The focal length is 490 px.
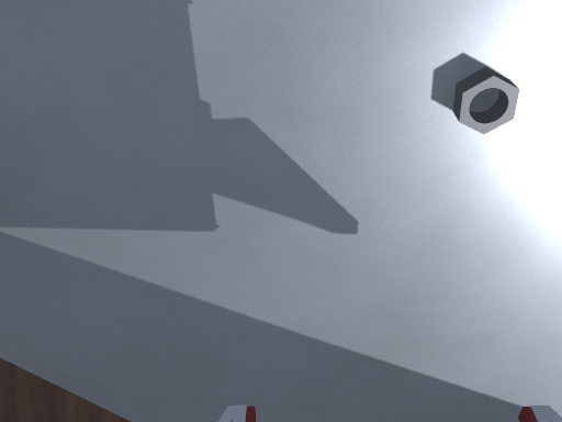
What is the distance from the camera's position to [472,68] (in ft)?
0.386

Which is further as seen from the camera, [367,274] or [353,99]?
[367,274]

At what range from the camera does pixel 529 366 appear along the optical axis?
178 millimetres

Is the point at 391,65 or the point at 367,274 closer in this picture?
the point at 391,65

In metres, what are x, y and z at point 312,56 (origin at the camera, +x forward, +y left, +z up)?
(0.118, -0.008, 0.037)

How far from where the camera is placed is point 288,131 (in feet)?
0.424

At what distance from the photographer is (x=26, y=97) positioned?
0.418 ft

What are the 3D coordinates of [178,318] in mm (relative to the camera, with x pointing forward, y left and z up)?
(173, 36, -38)

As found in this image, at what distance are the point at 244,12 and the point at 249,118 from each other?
1.03 inches

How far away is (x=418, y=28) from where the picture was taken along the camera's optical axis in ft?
0.370

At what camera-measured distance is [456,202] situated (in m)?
0.140

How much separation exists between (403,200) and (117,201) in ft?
0.276

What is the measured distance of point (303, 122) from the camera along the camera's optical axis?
128 mm

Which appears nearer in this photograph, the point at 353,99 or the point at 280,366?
the point at 353,99

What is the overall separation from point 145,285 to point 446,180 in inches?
4.01

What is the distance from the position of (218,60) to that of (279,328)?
0.315ft

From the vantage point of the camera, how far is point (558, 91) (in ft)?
0.393

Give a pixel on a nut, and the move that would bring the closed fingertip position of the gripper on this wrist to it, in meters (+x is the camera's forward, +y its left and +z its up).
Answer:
(495, 111), offset (0.003, -0.028, 0.072)
